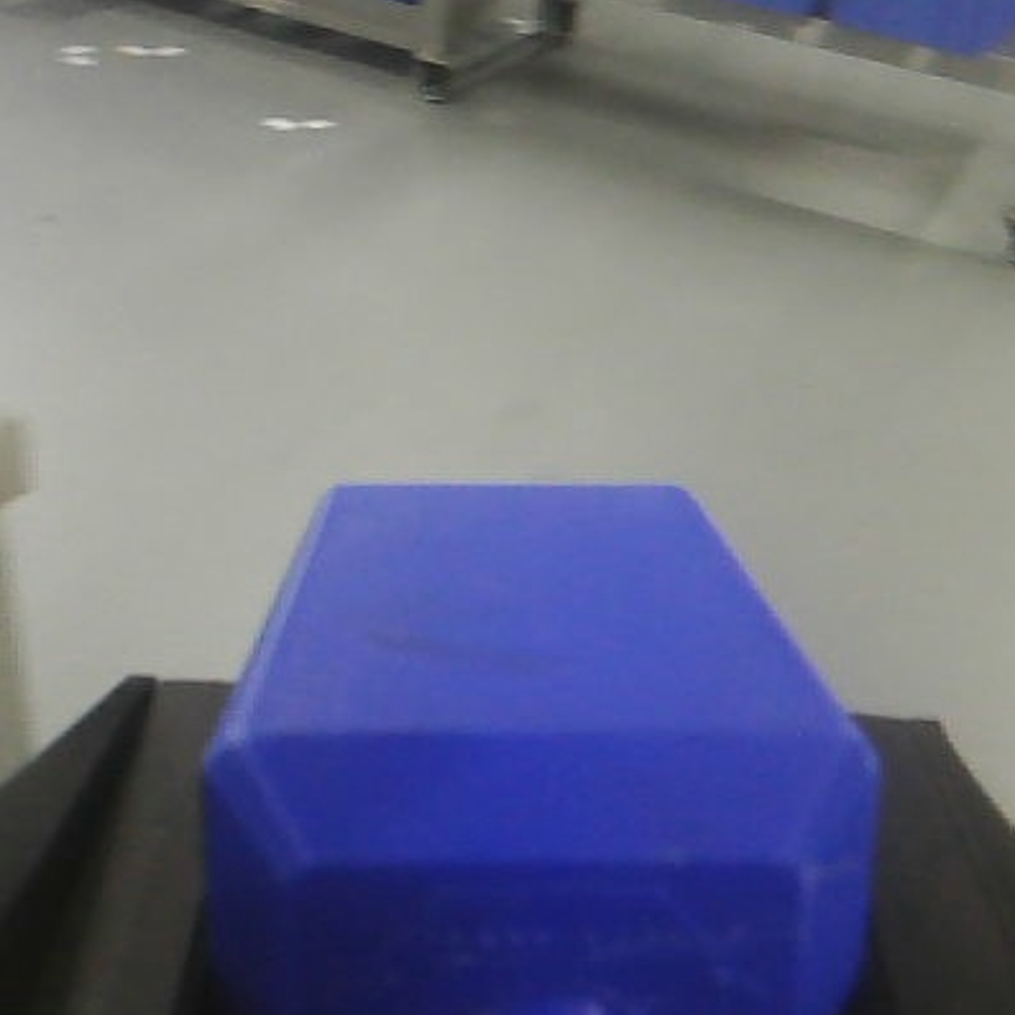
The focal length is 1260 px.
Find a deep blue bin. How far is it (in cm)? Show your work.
Pixel: (545, 796)
Endpoints: (207, 833), (872, 839)
Size in the image = √((872 - 207)² + (839 - 833)²) = 665 px
Real size ≈ 4.3 cm
Distance = focal length · real size / size in the image = 1260 · 4.3 / 665 = 8.1 cm
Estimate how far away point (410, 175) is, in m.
2.651
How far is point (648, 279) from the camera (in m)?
2.366
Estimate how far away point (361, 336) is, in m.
2.116
